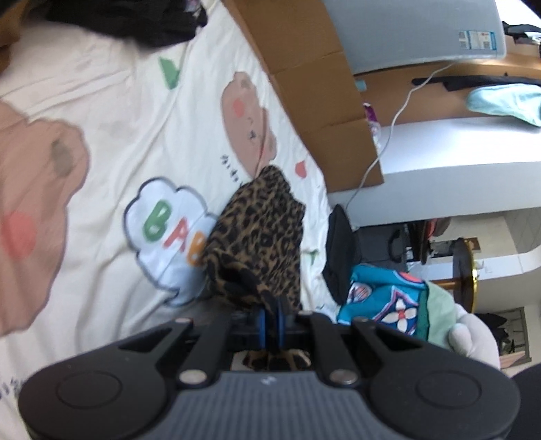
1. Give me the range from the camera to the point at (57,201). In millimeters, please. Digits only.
153
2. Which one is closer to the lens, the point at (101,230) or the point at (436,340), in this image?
point at (101,230)
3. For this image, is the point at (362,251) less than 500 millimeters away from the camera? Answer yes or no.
no
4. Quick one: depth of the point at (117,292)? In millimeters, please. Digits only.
192
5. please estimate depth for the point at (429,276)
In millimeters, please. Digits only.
2079
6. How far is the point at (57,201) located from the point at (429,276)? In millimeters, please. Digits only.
2619
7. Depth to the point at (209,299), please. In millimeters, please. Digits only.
299
